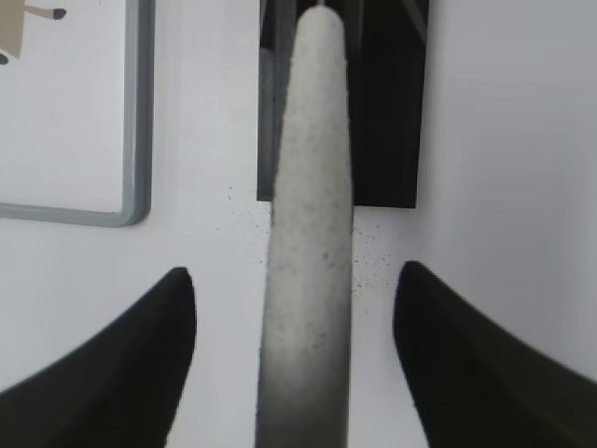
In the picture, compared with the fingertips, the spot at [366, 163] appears higher.
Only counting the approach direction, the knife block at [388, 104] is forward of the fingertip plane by 11.3 centimeters.
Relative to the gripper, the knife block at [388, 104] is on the right.
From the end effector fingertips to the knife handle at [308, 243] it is 3.9 centimeters.
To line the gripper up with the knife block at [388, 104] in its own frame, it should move 4.5 centimeters to the right and 2.9 centimeters up.
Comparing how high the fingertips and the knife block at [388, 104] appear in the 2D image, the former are lower.
